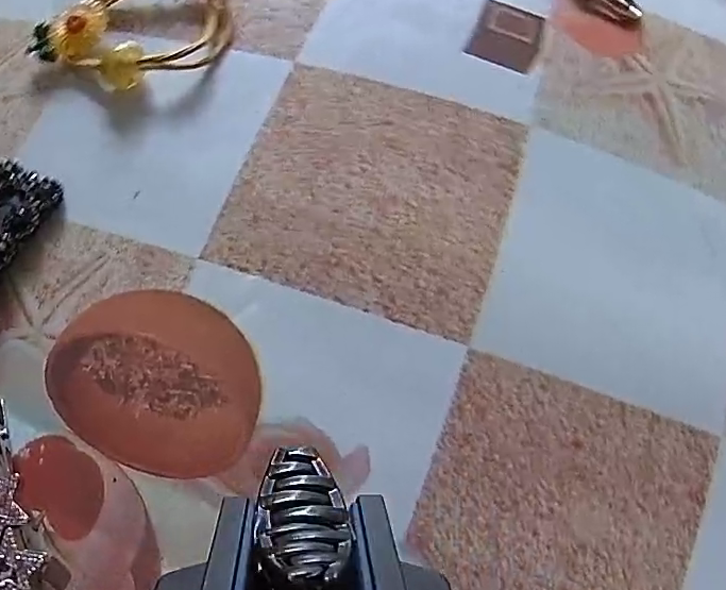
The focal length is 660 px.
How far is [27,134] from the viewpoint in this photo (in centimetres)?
16.6

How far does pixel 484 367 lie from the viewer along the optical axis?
0.143 meters

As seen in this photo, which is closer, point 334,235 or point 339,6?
point 334,235

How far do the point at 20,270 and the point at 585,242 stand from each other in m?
0.141

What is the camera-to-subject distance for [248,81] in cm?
17.1

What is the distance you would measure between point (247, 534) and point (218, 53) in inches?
5.22

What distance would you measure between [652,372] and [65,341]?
0.139 meters

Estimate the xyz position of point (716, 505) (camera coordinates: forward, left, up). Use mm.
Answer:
(131, -84, -47)

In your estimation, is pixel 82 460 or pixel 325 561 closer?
pixel 325 561

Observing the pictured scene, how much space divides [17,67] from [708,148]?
0.681 feet

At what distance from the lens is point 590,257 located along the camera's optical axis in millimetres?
152

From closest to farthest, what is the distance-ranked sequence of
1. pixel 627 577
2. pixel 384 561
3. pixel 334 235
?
pixel 384 561 < pixel 627 577 < pixel 334 235

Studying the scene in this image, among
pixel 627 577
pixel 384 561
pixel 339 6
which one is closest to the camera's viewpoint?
pixel 384 561

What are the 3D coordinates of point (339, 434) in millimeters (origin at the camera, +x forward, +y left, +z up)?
(137, 5, -30)

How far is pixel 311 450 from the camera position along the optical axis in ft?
0.415

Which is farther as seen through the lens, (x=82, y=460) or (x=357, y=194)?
(x=357, y=194)

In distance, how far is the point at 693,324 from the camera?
0.147 m

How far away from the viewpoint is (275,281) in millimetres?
149

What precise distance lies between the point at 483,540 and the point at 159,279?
9.4 cm

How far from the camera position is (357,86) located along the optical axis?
17.0 centimetres

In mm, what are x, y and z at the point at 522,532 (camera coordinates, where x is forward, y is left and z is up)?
(130, -35, -49)

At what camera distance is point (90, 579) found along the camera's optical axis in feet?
0.407

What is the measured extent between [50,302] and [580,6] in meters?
0.175
